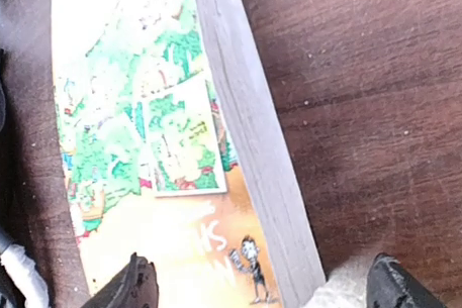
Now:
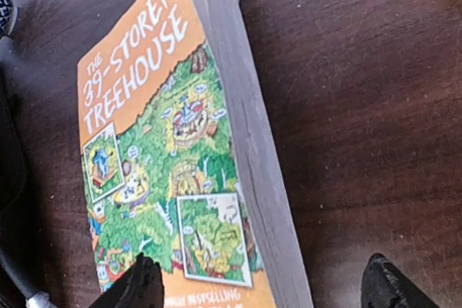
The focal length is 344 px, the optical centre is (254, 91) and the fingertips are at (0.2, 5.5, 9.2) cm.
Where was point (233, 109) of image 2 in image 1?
out of view
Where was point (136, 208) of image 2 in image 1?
[104, 126]
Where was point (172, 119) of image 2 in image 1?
[138, 16]
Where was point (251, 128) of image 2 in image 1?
[221, 9]
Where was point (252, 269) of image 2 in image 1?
[225, 167]
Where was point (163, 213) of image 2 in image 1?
[130, 123]
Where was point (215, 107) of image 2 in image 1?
out of view
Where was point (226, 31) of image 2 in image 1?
out of view
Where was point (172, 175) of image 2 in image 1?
[138, 76]
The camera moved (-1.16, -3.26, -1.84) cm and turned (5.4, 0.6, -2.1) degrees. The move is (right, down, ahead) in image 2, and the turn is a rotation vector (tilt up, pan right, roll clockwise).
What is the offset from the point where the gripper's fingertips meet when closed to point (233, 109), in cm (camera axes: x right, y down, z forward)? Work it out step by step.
Match in image 1: out of view, so can't triangulate
Depth by eye ≈ 13.7 cm
Right of the camera = (x − centre x) × depth ÷ focal length = (233 − 254) × 13.7 ÷ 344 = -0.8 cm
Down from the camera = (y − centre y) × depth ÷ focal length = (109 − 91) × 13.7 ÷ 344 = 0.7 cm
From the fingertips = (right, down, depth) − fingertips = (-0.8, 0.7, 13.7) − (0.2, 5.5, 9.2) = (-1.0, -4.8, 4.5) cm
Between the fingers? no
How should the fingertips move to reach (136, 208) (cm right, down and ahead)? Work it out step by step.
Match in image 1: (104, 126)
Lens distortion: too large to triangulate
Depth by eye ≈ 16.2 cm
Right of the camera ≈ -6.0 cm
Down from the camera ≈ 6.0 cm
From the fingertips = (right, down, depth) − fingertips = (-6.0, 6.0, 16.2) − (0.2, 5.5, 9.2) = (-6.2, 0.5, 7.0) cm
Between the fingers? no
